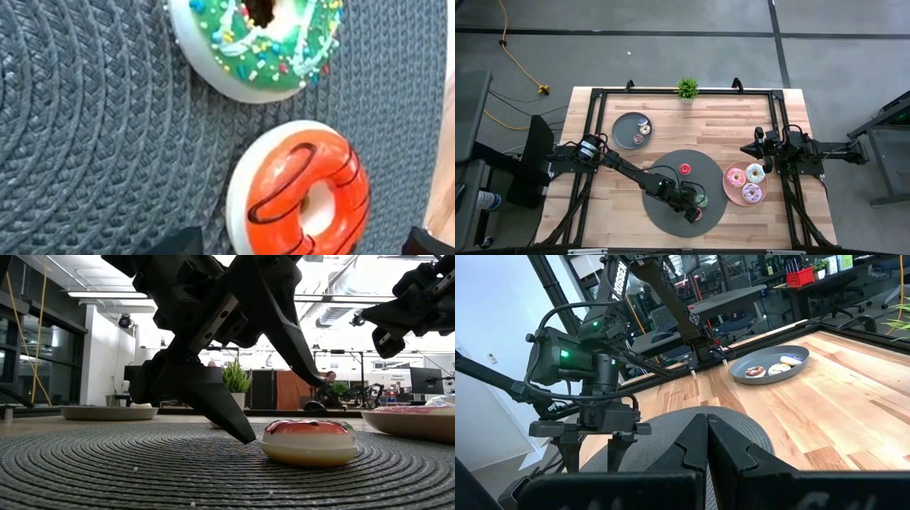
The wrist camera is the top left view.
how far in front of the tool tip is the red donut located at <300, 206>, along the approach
Approx. 11 millimetres.

